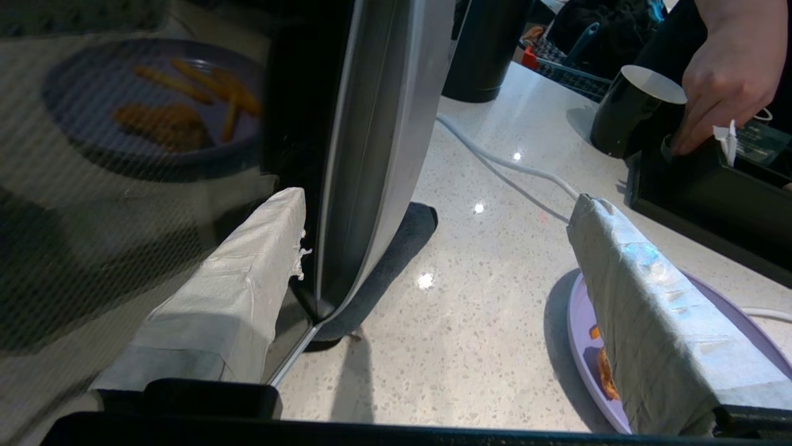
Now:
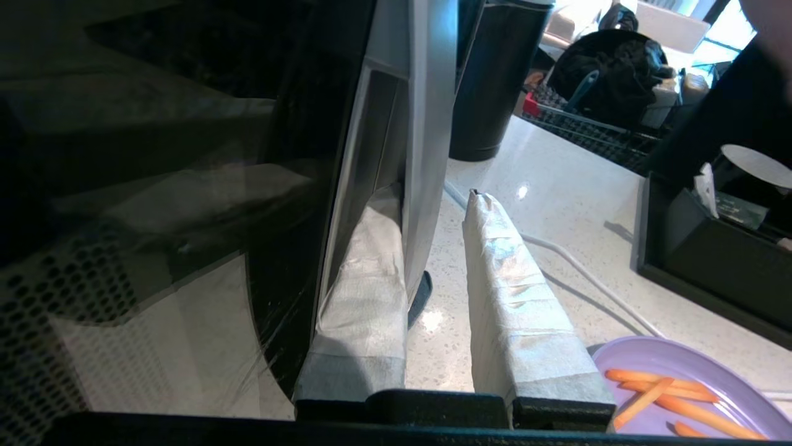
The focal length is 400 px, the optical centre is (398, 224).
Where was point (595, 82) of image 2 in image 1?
[595, 35]
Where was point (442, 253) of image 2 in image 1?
[444, 182]
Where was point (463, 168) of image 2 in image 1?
[464, 108]
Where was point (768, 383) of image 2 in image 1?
[743, 302]
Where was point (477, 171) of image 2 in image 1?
[478, 112]
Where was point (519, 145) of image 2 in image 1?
[519, 90]
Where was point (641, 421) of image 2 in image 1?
hidden
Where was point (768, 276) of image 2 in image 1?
[749, 205]
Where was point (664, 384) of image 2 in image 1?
hidden
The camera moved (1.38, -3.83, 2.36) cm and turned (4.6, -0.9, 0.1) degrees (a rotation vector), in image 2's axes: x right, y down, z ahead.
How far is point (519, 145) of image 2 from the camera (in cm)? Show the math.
In image 1: (519, 90)
Lens distortion: small
With the camera's turn undone = (519, 90) rotated by (-4.6, 0.9, -0.1) degrees = (523, 124)
Parallax in y = 124 - 145 = -21 px
Pixels from centre = 124 - 224 = -100 px
Depth = (focal length · move down - pixels from centre · move ahead) / parallax = (400 · (-3.83) - (-100) · 2.36) / (-21) = (-1532 - (-236)) / (-21) = -1296 / (-21) = 61.7 cm
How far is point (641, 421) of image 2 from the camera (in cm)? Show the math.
In image 1: hidden, so can't triangulate
Depth by eye ≈ 31.1 cm
